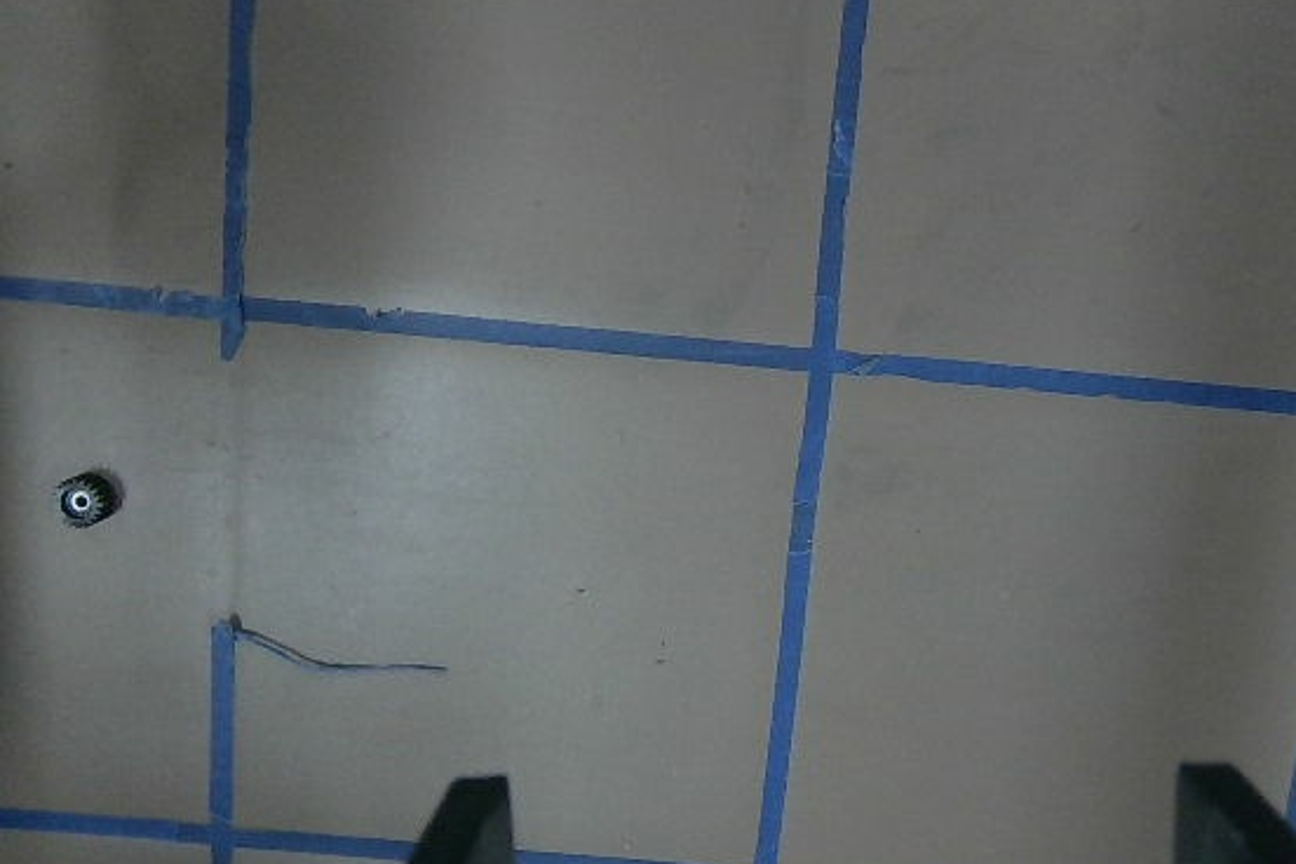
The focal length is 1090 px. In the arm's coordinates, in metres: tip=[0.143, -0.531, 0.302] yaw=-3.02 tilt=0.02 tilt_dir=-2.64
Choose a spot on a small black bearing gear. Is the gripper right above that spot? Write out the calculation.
Small black bearing gear: at (85, 496)
Spot straight below the gripper: (775, 471)
Error right in the image ≈ -0.289 m
Error up in the image ≈ -0.001 m
Image right, in the arm's axes = (cos(yaw), sin(yaw)) = (cos(-3.02), sin(-3.02)) = (-0.993, -0.121)
Image up, in the arm's axes = (-sin(yaw), cos(yaw)) = (0.121, -0.993)
Move = error right × image right + error up × image up = -0.289 × (-0.993, -0.121) + (-0.001) × (0.121, -0.993) = (0.287, 0.036) m
Target = tip + move = (0.143, -0.531) + (0.287, 0.036) = (0.430, -0.495) m
Distance to move = √(0.287² + 0.036²) = 0.289 m
Lined up (within 0.02 m)? 0.289 ≥ 0.02, so no
